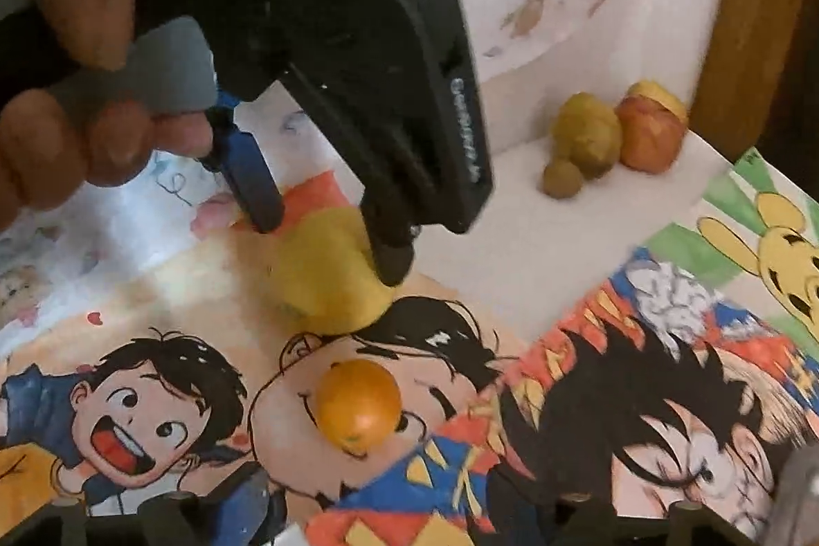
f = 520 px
Question: Suppose the image were accidentally flipped left-to-right. On which side of centre would the cloth located at (14, 483) then be, left or right?
Answer: right

Question: Once the picture is rotated 180 degrees, which would have the smaller top-origin y pixel value, the smaller orange fruit located at (356, 402) or the plain yellow fruit located at (321, 268)?
Answer: the smaller orange fruit

Question: Plotting raw top-origin pixel (x, y) centers on a standard y-up chart, which point sits nearer the chart's bottom, the plain yellow fruit located at (321, 268) or the smaller orange fruit located at (356, 402)?
Answer: the plain yellow fruit

